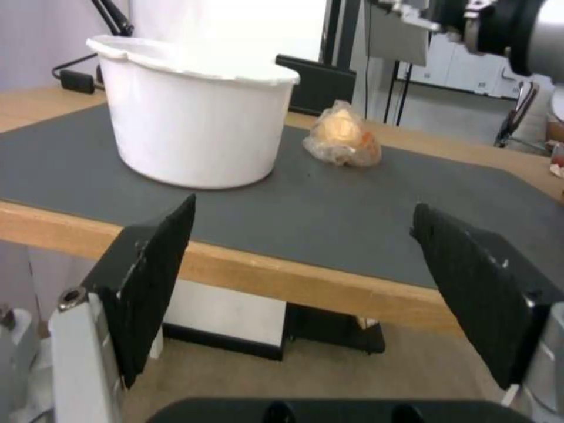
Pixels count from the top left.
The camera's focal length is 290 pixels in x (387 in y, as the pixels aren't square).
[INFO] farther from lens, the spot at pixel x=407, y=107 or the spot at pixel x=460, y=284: spot at pixel x=407, y=107
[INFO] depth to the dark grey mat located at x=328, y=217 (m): 0.30
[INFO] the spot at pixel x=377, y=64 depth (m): 2.80
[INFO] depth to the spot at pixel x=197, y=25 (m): 0.79
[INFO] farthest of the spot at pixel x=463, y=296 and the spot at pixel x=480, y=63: spot at pixel x=480, y=63
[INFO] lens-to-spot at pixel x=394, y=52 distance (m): 1.83
